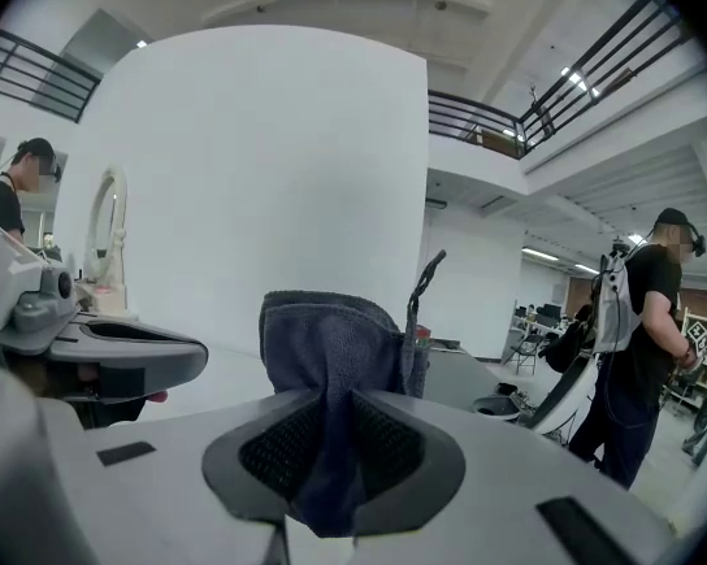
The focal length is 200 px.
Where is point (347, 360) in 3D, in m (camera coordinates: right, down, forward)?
(-0.003, 0.045, 0.108)

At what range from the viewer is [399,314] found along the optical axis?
1.969ft

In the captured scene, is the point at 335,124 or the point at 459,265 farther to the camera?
the point at 459,265

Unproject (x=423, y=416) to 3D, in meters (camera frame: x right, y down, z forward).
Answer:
(0.030, 0.056, 0.071)

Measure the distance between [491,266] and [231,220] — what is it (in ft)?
12.47

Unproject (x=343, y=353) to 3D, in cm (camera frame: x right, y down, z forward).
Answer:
(-0.5, 4.1, 10.9)

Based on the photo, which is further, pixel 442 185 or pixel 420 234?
pixel 442 185

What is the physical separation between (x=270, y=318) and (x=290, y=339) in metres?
0.02

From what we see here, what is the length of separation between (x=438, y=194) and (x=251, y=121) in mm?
2925

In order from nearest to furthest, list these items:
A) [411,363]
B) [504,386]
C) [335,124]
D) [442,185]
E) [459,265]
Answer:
[411,363], [335,124], [504,386], [442,185], [459,265]

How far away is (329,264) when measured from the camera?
1.986ft

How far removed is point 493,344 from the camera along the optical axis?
3.14 metres

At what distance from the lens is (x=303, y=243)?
1.989 ft

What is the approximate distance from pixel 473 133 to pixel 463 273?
84.02 inches

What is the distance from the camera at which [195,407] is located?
304mm

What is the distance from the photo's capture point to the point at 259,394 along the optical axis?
41.5 centimetres

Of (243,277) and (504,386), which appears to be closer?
(243,277)

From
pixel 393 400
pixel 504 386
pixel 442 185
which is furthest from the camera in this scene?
pixel 442 185

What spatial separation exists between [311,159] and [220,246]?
441 mm

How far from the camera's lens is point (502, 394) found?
1.70 m

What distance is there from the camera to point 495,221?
3066 millimetres

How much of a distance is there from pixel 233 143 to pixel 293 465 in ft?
3.00

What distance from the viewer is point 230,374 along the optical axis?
461 mm
